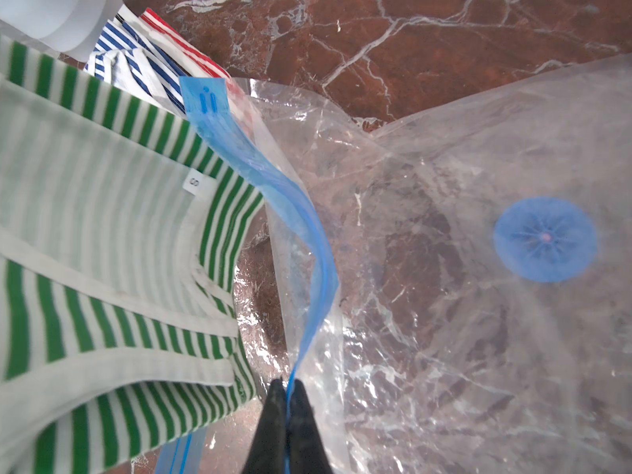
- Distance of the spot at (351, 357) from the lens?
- 21 cm
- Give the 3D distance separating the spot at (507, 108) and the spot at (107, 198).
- 27 cm
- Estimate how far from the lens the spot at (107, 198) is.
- 12 cm
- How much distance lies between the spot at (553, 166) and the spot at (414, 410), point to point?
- 19 cm
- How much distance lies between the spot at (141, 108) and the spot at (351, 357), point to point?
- 21 cm
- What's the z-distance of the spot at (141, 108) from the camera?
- 12 cm
